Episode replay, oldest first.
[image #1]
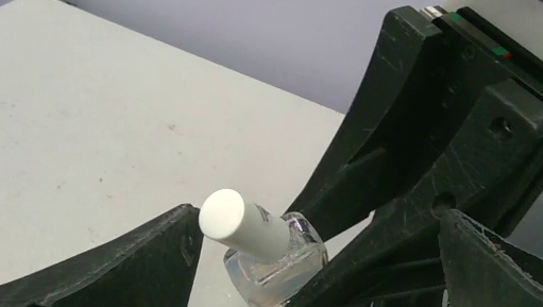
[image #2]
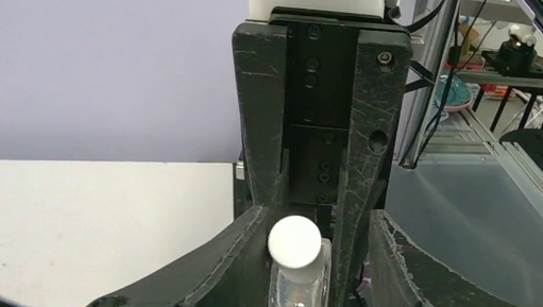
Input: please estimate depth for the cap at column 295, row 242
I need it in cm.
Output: Approximately 13.5 centimeters.
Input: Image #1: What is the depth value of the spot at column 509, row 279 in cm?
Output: Approximately 8.2 centimeters.
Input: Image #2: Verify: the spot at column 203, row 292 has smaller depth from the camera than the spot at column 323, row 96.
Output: Yep.
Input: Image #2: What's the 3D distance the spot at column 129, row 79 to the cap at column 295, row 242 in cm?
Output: Approximately 70.3 centimeters.
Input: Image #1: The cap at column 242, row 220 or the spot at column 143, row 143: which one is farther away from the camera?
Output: The spot at column 143, row 143.
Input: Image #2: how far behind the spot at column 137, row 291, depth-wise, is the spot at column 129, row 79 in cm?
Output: Approximately 69.8 centimeters.
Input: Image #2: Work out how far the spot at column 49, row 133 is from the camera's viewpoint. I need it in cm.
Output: Approximately 82.3 centimeters.
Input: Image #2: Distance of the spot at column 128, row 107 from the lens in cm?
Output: Approximately 80.8 centimeters.
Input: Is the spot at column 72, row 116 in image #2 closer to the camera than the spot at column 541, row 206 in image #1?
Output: Nope.
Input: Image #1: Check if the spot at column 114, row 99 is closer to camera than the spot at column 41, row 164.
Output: Nope.
